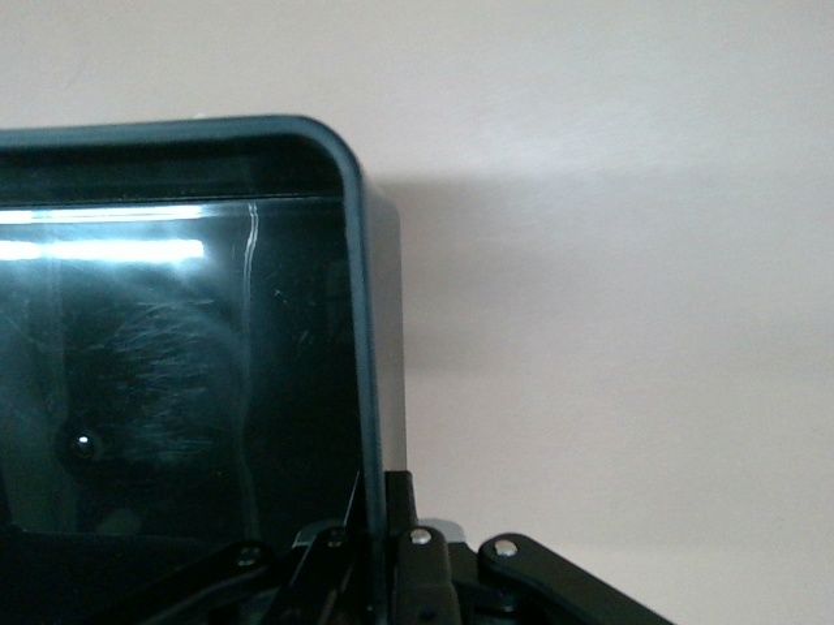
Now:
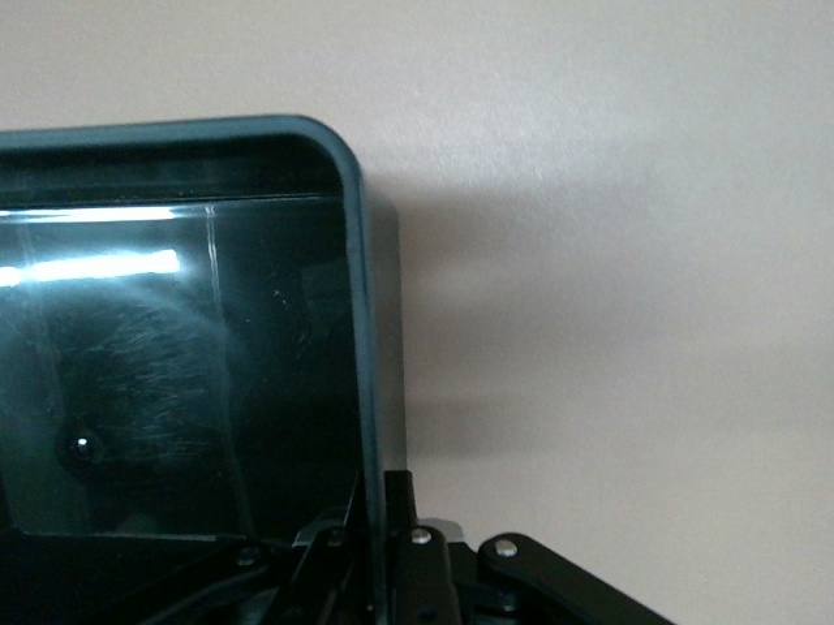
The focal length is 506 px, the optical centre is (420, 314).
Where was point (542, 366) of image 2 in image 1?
[759, 365]
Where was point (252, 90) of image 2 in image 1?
[605, 162]
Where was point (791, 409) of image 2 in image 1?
out of view
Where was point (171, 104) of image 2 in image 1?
[546, 164]
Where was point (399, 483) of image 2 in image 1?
on the gripper
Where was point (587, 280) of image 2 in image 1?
[802, 311]
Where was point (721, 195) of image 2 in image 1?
out of view
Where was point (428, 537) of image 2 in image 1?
on the gripper
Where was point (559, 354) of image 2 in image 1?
[772, 358]
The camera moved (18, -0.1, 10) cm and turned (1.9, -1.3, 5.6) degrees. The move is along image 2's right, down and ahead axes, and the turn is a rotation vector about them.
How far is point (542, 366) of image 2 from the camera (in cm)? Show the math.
Match in image 1: (759, 365)
Lens distortion: small
With the camera's turn undone = (759, 365) rotated by (-1.9, 1.3, -5.6) degrees = (781, 348)
Disparity in x = 781 - 542 = 239 px
Pixels from centre = 781 - 420 = 361 px
Depth = (focal length * move right - pixels from centre * move ahead) / disparity = (506 * 18 - 361 * 10) / 239 = (9108 - 3610) / 239 = 5498 / 239 = 23.0 cm
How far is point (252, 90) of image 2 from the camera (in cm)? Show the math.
Match in image 1: (605, 162)
Lens distortion: small
With the camera's turn undone = (605, 162) rotated by (-1.9, 1.3, -5.6) degrees = (601, 161)
Disparity in x = 601 - 252 = 349 px
Pixels from centre = 601 - 420 = 181 px
Depth = (focal length * move right - pixels from centre * move ahead) / disparity = (506 * 18 - 181 * 10) / 349 = (9108 - 1810) / 349 = 7298 / 349 = 20.9 cm
